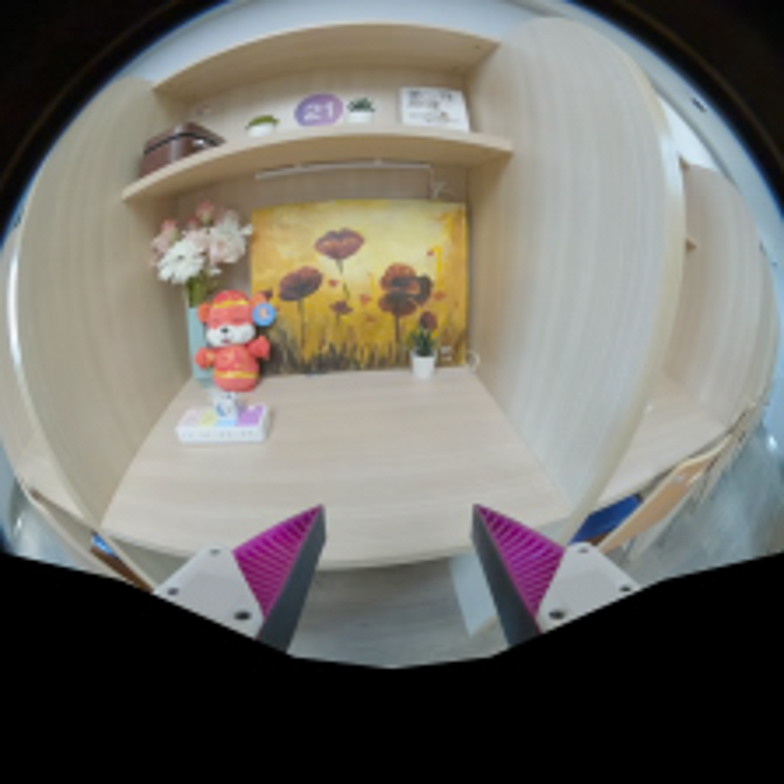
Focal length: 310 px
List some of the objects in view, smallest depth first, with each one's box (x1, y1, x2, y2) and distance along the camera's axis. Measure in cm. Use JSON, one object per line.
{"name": "small white figurine", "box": [214, 392, 242, 424], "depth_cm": 48.8}
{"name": "flower bouquet", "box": [150, 203, 252, 308], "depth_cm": 48.9}
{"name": "light blue vase", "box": [186, 308, 214, 385], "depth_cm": 59.1}
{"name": "red plush toy", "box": [196, 290, 270, 392], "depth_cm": 59.6}
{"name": "poppy flower painting", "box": [252, 200, 469, 374], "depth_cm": 64.2}
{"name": "small potted plant", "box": [410, 312, 438, 378], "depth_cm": 67.4}

